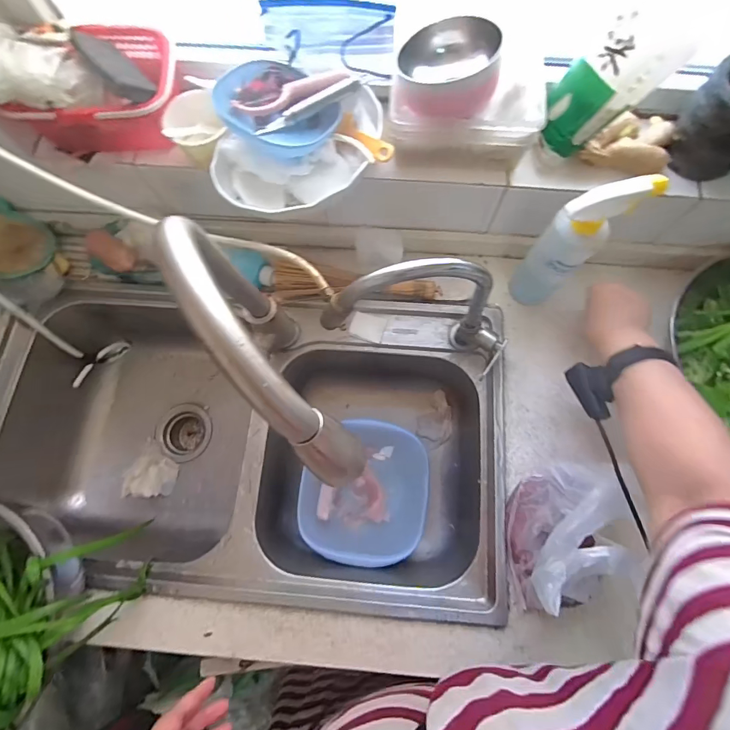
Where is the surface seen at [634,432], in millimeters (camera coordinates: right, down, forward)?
(284, 69, 417)

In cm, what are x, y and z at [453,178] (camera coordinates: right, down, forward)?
(12.5, -26.2, 53.8)

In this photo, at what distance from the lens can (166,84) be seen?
47.3 cm

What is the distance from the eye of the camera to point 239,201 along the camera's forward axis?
48.4cm

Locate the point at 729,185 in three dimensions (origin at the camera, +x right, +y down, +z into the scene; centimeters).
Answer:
(51.7, -25.6, 53.5)

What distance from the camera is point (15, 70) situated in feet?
1.392

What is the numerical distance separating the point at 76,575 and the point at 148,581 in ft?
0.271

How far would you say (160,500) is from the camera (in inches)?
29.80

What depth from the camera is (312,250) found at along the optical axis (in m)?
0.698

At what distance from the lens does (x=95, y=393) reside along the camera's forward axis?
773 mm

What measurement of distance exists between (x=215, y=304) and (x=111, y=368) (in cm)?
67.5

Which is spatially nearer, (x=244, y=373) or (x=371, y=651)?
(x=244, y=373)

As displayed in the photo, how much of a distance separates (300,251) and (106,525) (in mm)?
499

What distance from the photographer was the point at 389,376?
857 millimetres

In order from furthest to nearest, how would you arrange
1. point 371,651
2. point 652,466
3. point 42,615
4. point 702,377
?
point 702,377 > point 371,651 > point 42,615 > point 652,466

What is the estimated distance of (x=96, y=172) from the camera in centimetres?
58.4

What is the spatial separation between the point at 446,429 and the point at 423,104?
0.511 metres

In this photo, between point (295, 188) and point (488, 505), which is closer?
point (295, 188)

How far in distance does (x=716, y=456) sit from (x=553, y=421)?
236 millimetres

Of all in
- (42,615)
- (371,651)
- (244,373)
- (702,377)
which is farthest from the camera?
(702,377)

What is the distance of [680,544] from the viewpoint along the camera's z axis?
0.971ft

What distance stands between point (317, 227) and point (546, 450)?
1.574 ft

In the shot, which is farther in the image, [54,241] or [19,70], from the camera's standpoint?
[54,241]
